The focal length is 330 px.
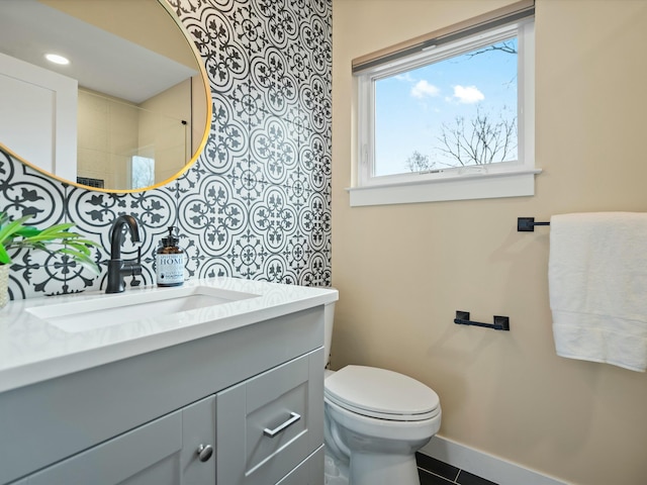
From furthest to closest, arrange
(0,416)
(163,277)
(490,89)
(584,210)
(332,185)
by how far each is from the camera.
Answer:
(332,185) > (490,89) > (584,210) > (163,277) > (0,416)

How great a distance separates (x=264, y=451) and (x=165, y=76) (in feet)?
3.88

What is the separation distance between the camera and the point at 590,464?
4.03ft

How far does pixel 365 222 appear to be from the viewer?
1781 millimetres

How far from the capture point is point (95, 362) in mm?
490

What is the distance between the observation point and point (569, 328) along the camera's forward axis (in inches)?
45.9

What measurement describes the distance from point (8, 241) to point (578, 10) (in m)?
1.96

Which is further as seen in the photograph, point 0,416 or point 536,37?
point 536,37

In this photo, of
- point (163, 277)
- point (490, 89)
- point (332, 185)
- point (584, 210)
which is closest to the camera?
point (163, 277)

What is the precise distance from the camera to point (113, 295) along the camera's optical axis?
2.93ft

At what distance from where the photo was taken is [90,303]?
834mm

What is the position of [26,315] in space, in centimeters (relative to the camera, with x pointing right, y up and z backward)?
(-61, -15, -69)

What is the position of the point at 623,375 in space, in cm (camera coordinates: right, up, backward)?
(105, -47, -117)

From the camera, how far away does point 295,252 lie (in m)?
1.66

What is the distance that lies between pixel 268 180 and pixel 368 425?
1064 millimetres

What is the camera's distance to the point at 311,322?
904 mm

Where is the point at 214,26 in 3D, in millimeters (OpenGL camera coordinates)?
(-418, 830, -1281)

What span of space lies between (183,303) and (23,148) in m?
0.58

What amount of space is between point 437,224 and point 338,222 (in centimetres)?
57

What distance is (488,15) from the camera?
142cm

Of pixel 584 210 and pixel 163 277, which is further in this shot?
pixel 584 210

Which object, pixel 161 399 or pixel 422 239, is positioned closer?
pixel 161 399

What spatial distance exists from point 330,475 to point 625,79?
75.2 inches
